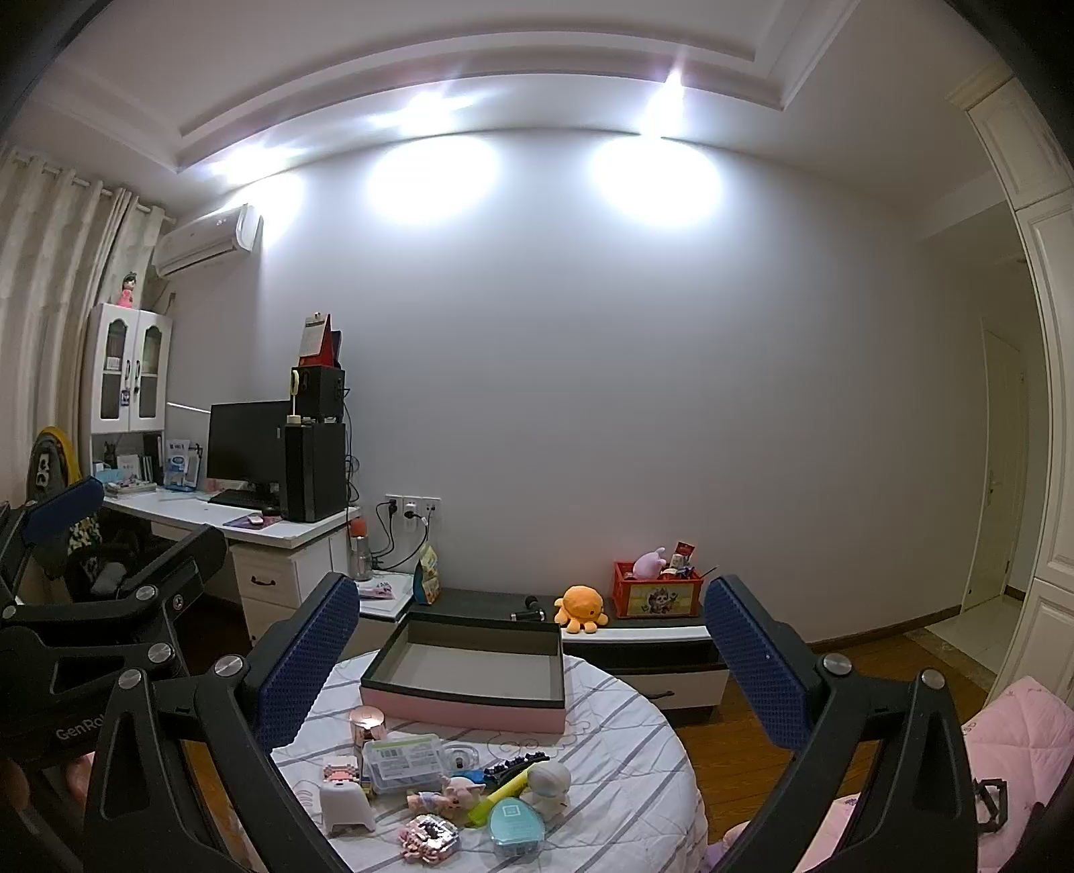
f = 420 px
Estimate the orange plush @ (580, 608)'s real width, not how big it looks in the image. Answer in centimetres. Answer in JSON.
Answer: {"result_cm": 17.3}
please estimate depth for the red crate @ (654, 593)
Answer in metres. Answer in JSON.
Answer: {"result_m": 1.427}
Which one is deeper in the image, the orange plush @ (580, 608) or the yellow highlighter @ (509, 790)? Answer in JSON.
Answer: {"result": "orange plush"}
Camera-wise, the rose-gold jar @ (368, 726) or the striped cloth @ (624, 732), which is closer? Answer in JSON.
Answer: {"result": "rose-gold jar"}
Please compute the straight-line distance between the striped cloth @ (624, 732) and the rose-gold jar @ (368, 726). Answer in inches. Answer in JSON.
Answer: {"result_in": 12.8}
